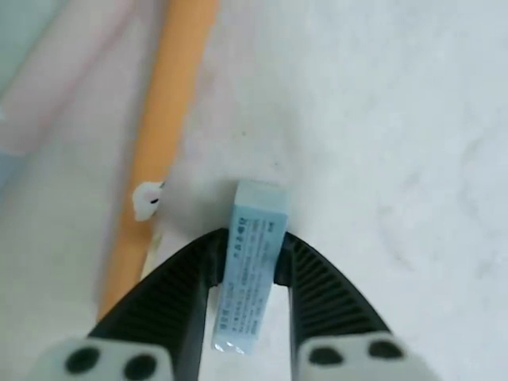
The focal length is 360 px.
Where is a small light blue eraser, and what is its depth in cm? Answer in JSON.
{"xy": [258, 226], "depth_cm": 11.9}
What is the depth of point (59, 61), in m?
0.109
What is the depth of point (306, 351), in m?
0.080
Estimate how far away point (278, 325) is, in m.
0.167
